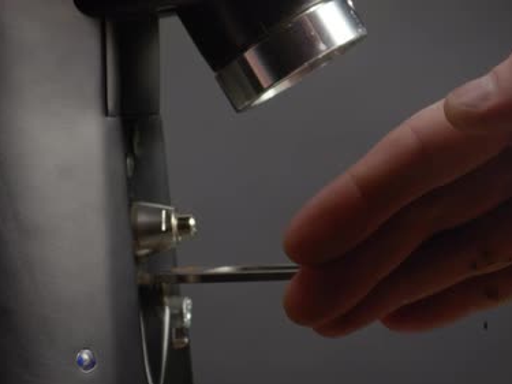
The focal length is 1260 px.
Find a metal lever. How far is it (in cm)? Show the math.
Pixel: (220, 275)
Edges: (138, 278), (298, 271)
Apparent size = √((298 - 138)² + (278 - 271)²) = 160 px
Real size ≈ 5.3 cm
Distance from the camera = focal length · real size / apparent size = 1260 · 5.3 / 160 = 41.7 cm
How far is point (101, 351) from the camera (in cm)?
38.9
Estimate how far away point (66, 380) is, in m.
0.38
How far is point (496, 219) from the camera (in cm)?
37.7
